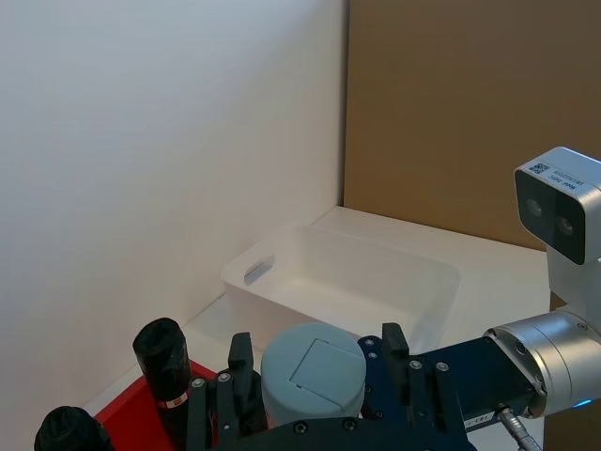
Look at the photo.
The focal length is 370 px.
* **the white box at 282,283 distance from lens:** 0.66 m
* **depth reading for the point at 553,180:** 0.17 m
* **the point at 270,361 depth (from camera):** 0.18 m
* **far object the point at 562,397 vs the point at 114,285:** the point at 114,285
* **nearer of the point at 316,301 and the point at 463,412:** the point at 463,412
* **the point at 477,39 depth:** 0.71 m
